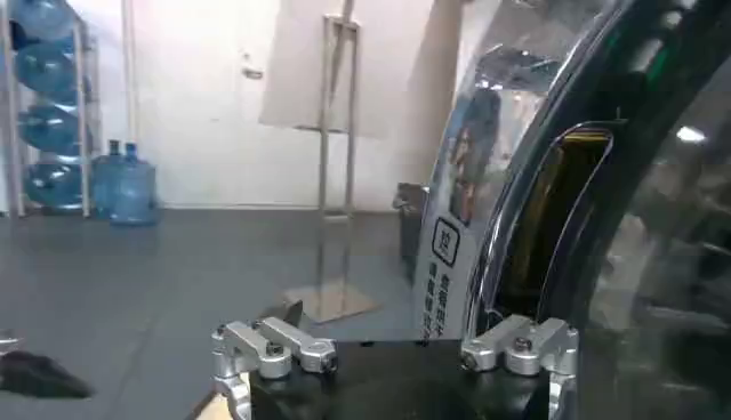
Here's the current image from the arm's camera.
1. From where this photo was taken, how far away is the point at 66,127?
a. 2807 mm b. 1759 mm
a. 2807 mm
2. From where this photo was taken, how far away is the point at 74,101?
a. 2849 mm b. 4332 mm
a. 2849 mm
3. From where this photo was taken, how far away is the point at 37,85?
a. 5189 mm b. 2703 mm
b. 2703 mm
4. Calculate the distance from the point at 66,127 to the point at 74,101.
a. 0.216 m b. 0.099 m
a. 0.216 m
